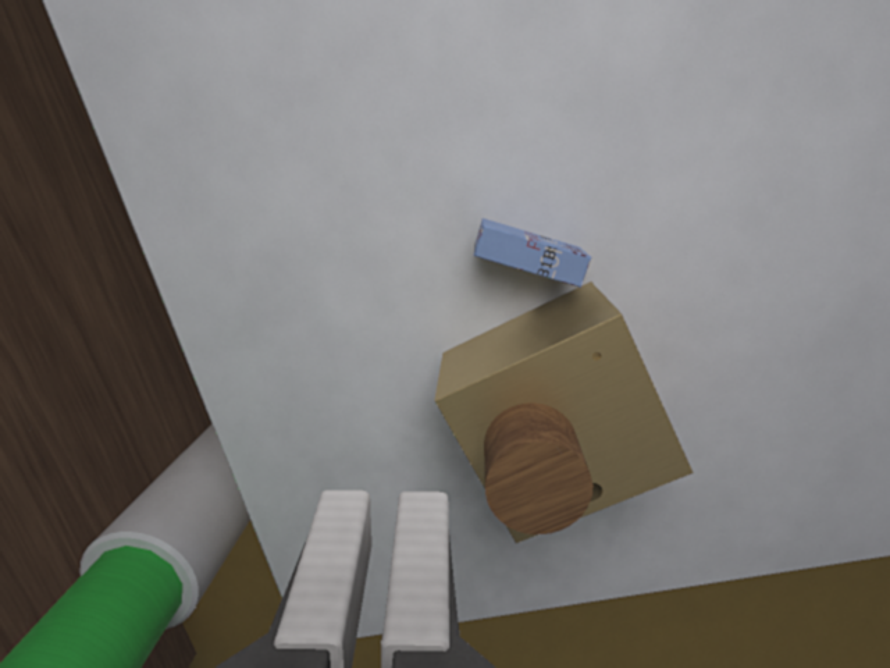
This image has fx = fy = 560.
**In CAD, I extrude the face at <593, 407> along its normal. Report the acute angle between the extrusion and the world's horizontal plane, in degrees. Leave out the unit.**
90

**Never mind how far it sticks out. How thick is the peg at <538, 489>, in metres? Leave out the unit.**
0.050

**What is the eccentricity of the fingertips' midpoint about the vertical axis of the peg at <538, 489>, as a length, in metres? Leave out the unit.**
0.092

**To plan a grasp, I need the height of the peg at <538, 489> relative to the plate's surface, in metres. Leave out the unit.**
0.042

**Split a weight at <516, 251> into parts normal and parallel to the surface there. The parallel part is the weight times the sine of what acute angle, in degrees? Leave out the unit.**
0

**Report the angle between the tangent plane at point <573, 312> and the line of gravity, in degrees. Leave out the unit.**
0

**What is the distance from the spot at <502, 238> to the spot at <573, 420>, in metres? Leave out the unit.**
0.105

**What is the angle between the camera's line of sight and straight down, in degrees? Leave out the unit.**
18

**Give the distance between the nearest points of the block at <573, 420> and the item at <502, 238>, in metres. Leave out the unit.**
0.010

